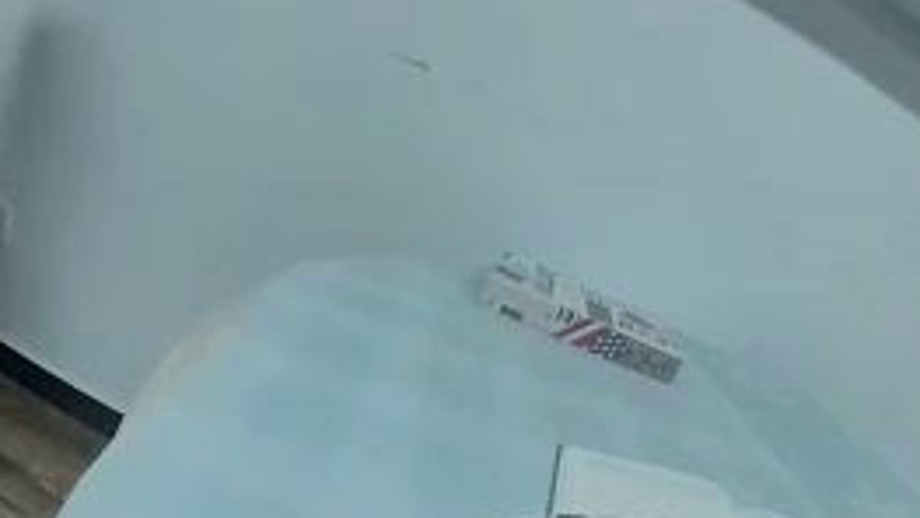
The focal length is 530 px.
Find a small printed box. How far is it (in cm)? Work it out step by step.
Position in the image: (526, 292)
Opposite edges: (489, 276), (681, 360)
Size in pixels = √((681 - 489)² + (360 - 276)²) = 210 px
True size ≈ 25.0 cm
Depth = focal length × true size / size in pixels = 530 × 25.0 / 210 = 63.1 cm
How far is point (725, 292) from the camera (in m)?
0.944
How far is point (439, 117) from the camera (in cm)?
85.7
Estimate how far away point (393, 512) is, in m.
0.246
